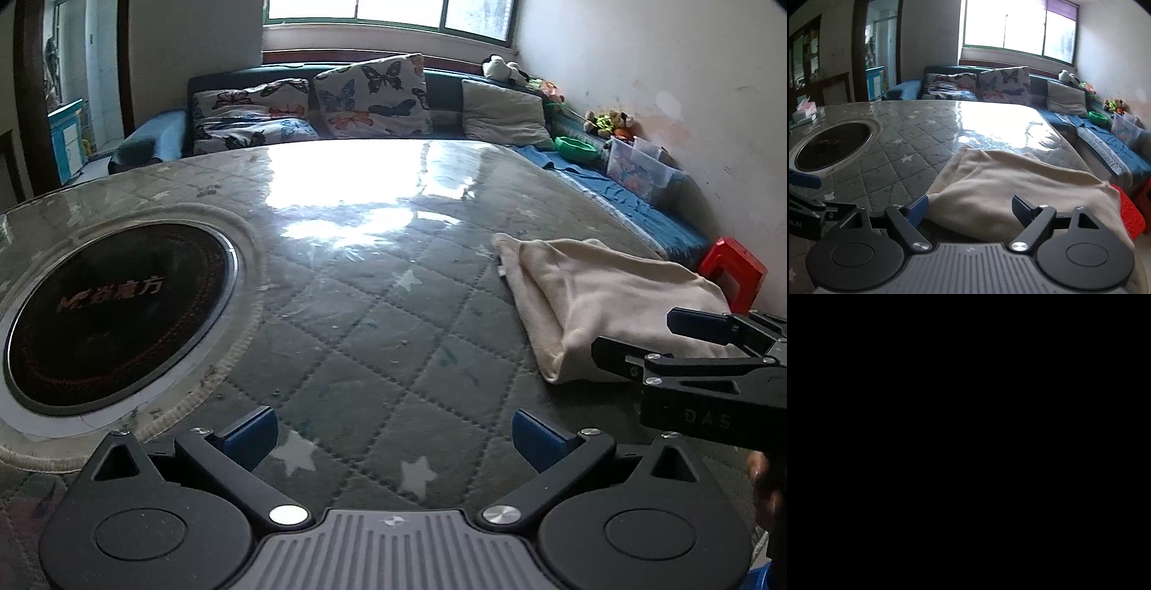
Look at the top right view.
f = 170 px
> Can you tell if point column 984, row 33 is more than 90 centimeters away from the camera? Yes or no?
Yes.
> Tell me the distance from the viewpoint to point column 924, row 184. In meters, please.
Approx. 0.233 meters.
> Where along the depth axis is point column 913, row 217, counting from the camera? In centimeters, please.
Approx. 9.7 centimeters.
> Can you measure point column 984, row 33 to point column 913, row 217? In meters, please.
Approx. 3.086 meters.
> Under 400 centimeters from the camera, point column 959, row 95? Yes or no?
Yes.
